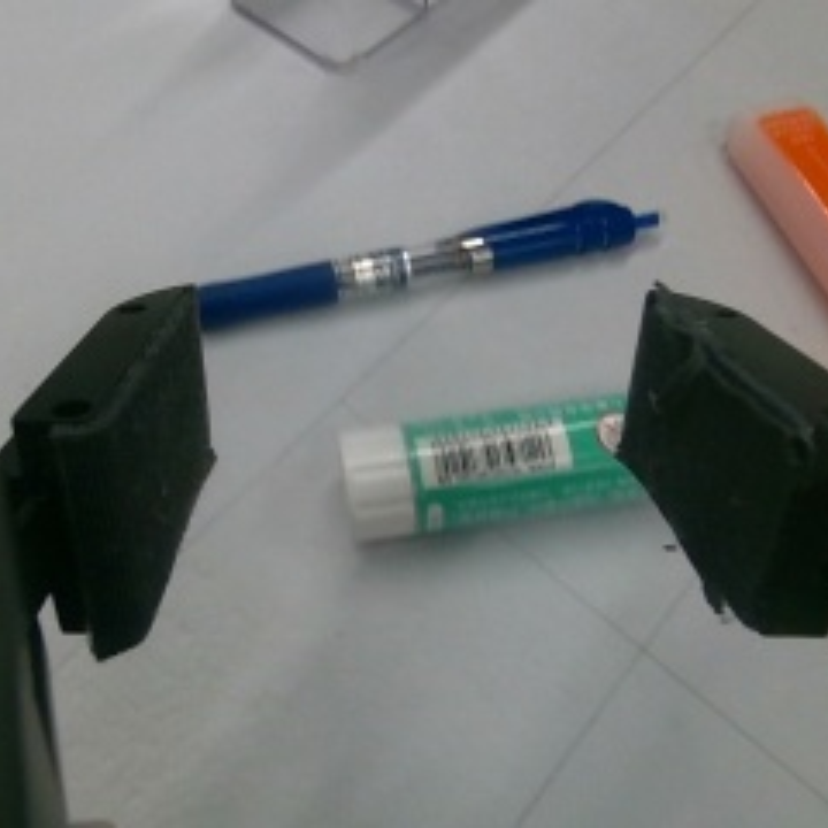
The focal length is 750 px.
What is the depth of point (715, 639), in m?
0.166
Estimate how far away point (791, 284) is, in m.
0.209
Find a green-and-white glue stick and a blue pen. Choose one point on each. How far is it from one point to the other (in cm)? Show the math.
Green-and-white glue stick: at (453, 474), depth ≈ 15.9 cm
Blue pen: at (595, 225), depth ≈ 20.8 cm
Offset in the image plane ≈ 7.9 cm
Depth offset = 20.8 - 15.9 = 4.9 cm
Total distance = sqrt(offset in the image plane^2 + depth offset^2) = sqrt(7.9^2 + 4.9^2) = 9.3 cm
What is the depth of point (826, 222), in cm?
19.9
